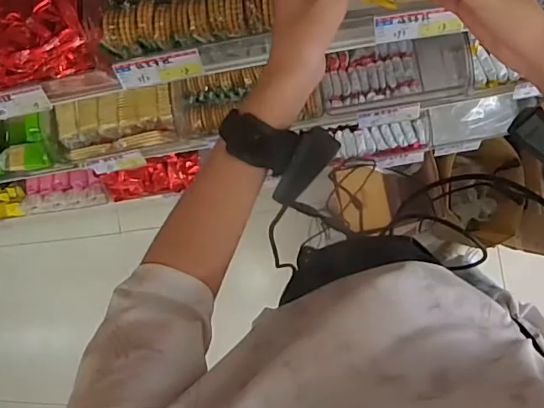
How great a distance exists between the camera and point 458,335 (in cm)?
47.7

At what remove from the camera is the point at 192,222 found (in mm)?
426

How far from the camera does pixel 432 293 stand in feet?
1.695

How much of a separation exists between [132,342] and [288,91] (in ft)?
0.747

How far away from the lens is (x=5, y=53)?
0.617 metres

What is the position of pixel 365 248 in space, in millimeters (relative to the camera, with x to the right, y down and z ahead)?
(110, 54, 612)

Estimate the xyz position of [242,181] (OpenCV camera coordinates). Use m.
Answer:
(-0.024, -0.018, 0.428)

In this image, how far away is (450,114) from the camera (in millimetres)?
1075

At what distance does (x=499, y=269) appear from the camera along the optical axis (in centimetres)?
145.9

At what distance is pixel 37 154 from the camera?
2.854 ft

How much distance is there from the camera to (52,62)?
0.604 m

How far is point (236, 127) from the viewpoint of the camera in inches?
15.99

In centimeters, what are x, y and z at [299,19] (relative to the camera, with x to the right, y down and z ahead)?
(1.9, -14.7, 39.5)
